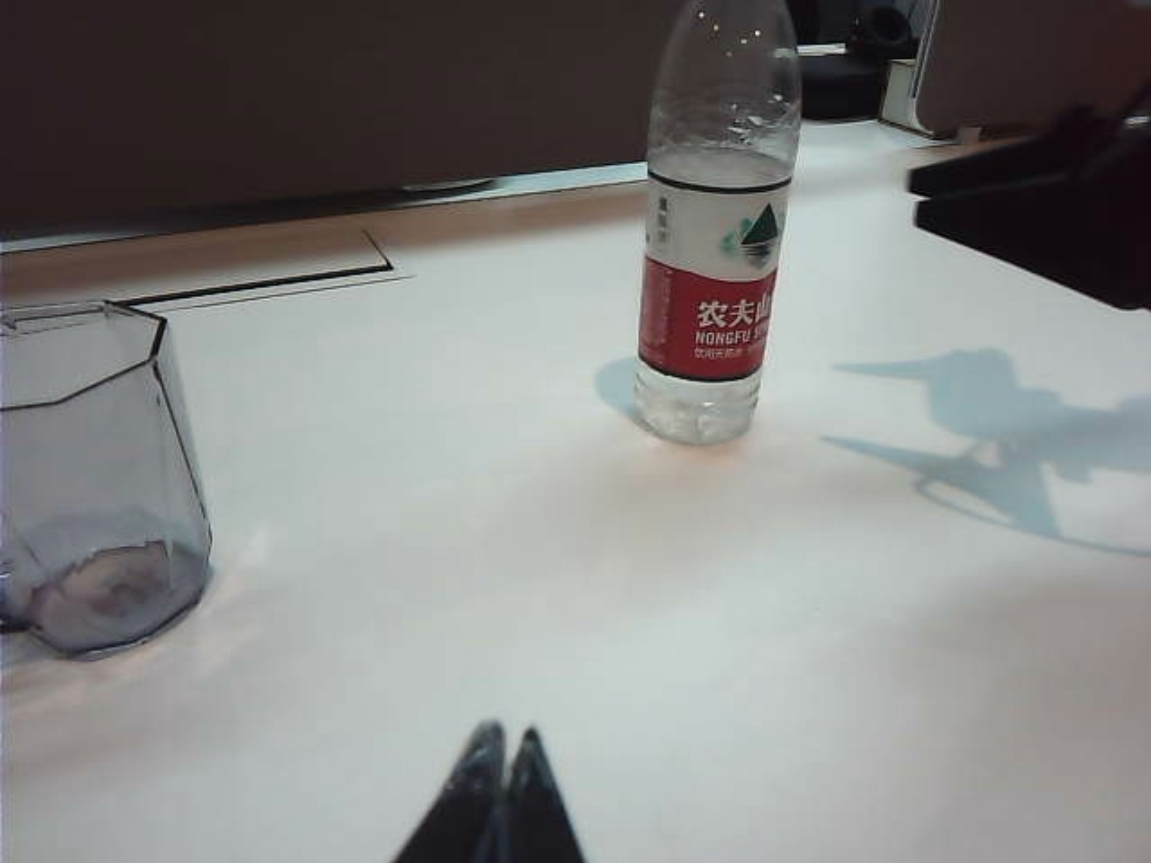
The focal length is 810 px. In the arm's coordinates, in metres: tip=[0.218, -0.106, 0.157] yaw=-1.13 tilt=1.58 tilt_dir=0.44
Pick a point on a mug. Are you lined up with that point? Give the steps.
Mug: pixel (90, 488)
Spot straight below the gripper: below the picture
Gap right in the picture ≈ -0.146 m
Gap up in the picture ≈ 0.147 m
Picture right, in the arm's axes = (cos(yaw), sin(yaw)) = (cos(-1.13), sin(-1.13)) = (0.427, -0.904)
Picture up, in the arm's axes = (-sin(yaw), cos(yaw)) = (0.904, 0.427)
Move = gap right · picture right + gap up · picture up = -0.146 · (0.427, -0.904) + 0.147 · (0.904, 0.427) = (0.071, 0.195) m
Goal = tip + move = (0.218, -0.106) + (0.071, 0.195) = (0.289, 0.089) m
Distance to move = √(0.071² + 0.195²) = 0.208 m
Lined up (within 0.02 m)? 0.208 ≥ 0.02, so no
